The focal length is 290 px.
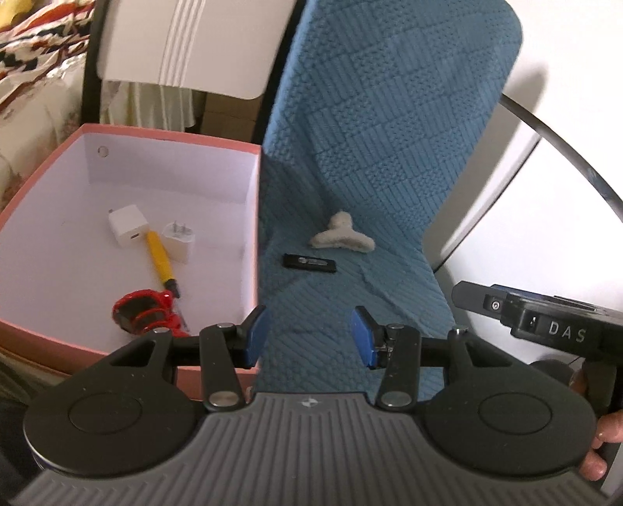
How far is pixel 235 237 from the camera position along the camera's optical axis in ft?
1.448

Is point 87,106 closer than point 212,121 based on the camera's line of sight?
Yes

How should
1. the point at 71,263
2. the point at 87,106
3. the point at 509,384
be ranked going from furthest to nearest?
the point at 87,106 → the point at 71,263 → the point at 509,384

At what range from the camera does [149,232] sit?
374 millimetres

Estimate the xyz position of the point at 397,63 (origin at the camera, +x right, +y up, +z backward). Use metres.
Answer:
(0.122, 0.264, -0.357)

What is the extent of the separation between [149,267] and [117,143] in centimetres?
21.1

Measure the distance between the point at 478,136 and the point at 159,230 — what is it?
0.554 meters

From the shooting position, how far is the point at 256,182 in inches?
14.11

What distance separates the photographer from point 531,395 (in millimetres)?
50

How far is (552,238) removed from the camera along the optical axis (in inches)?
15.25

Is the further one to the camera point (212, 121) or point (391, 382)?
point (212, 121)

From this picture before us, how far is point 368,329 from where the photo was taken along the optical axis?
0.109 metres

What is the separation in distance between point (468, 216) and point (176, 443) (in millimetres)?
677

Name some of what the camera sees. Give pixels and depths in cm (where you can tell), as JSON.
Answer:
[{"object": "yellow-handled screwdriver", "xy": [160, 261], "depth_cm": 35.0}, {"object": "dark metal armrest tube", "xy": [570, 151]}, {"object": "black flat stick", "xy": [310, 264], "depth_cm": 45.1}, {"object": "pink box", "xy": [129, 134], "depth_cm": 36.6}, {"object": "blue chair seat", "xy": [351, 296], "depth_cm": 43.8}, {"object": "white headboard panel", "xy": [187, 43], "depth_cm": 32.6}]

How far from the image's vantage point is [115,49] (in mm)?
301

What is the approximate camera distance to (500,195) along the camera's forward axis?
1.712 ft

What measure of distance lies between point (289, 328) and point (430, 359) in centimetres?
29.1

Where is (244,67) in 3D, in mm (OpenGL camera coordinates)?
(-101, 258, -366)
